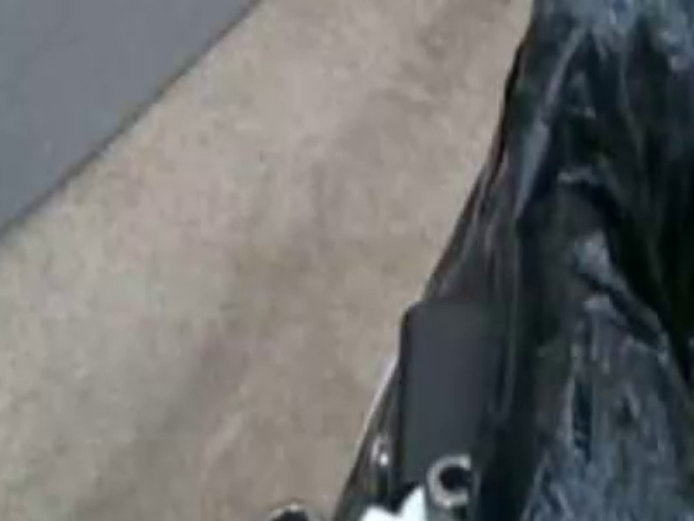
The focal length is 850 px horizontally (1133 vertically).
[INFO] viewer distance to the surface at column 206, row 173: 62 cm
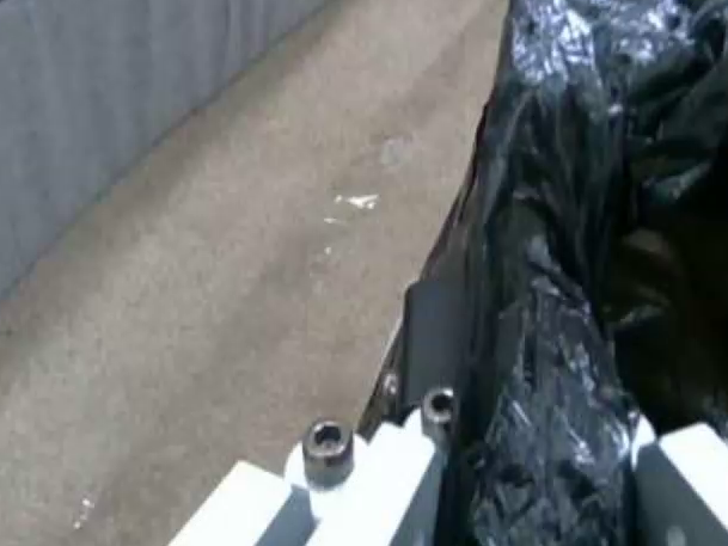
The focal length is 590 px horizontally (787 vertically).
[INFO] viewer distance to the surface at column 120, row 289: 52 cm
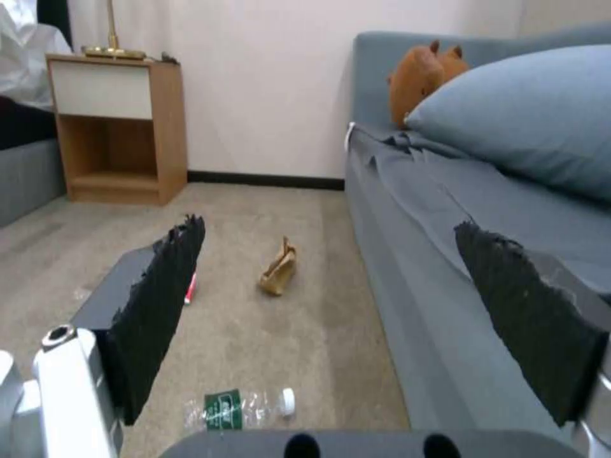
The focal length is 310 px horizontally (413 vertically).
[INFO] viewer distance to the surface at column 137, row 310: 8 cm
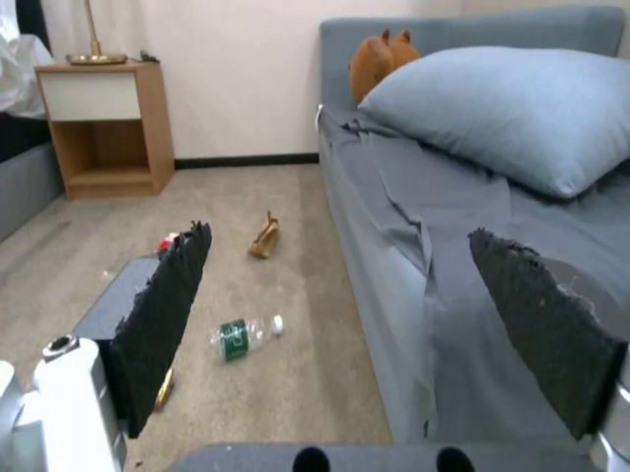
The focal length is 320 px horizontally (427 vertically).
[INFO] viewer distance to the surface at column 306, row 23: 168 cm
